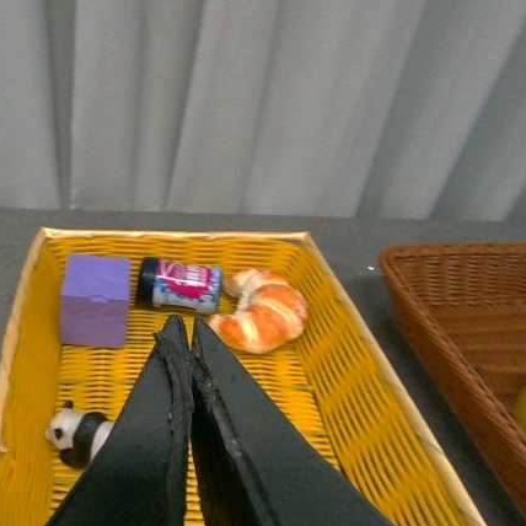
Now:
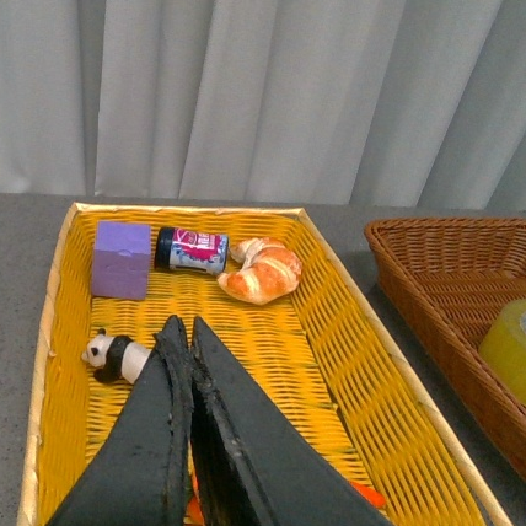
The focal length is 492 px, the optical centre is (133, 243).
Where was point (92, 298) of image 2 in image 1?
[62, 346]
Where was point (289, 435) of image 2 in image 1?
on the gripper
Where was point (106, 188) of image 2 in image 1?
[83, 201]
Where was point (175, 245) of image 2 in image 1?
[159, 280]
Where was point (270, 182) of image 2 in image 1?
[269, 193]
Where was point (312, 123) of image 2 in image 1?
[317, 128]
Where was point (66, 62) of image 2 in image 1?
[33, 59]
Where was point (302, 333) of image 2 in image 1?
[308, 389]
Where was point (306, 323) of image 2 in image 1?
[312, 376]
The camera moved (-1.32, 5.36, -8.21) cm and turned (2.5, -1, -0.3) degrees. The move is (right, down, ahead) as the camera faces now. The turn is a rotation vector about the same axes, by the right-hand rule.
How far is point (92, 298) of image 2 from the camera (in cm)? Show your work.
Match in image 1: (62, 346)
Lens distortion: small
Corrected for the turn = (62, 346) rotated by (-2.5, 1, 0.3) degrees = (69, 368)
Parallax in y = 368 - 298 = 70 px
Pixels from centre = 368 - 243 = 125 px
Depth = (focal length * move down - pixels from centre * move ahead) / parallax = (492 * 5.36 - 125 * (-8.21)) / 70 = (2637.12 - (-1026.25)) / 70 = 3663.37 / 70 = 52.3 cm
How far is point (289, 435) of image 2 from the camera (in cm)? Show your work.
Match in image 1: it moves with the camera, so can't triangulate
Depth by eye ~ 6.7 cm
